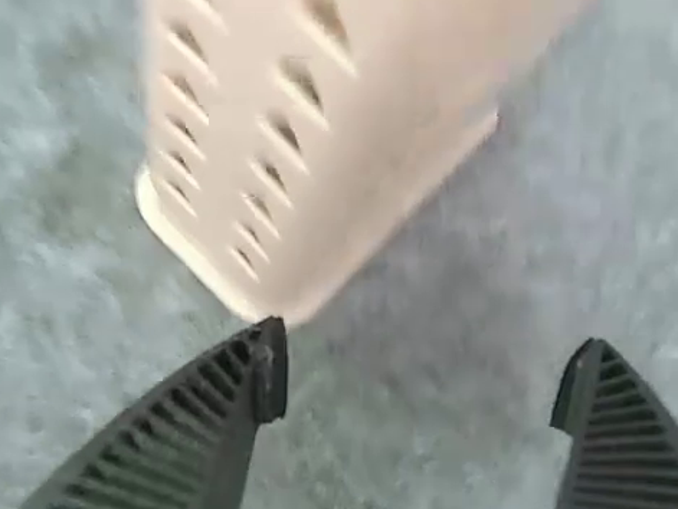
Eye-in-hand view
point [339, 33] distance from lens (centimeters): 10
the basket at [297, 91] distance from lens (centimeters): 11
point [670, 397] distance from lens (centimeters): 22
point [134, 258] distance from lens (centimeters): 19
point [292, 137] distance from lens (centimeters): 13
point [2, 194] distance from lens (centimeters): 19
